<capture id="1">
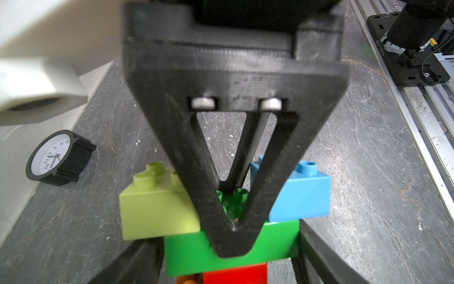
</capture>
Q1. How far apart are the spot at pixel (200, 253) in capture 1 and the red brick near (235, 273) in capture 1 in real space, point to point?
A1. 21 mm

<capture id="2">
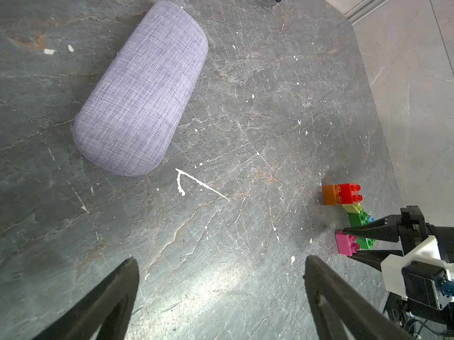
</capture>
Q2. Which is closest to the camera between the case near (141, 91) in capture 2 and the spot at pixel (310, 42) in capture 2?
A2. The case near (141, 91) in capture 2

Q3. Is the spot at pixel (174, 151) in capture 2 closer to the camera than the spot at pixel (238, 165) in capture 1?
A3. No

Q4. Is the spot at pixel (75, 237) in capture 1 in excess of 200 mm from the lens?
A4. Yes

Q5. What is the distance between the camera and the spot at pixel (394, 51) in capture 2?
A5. 623 mm

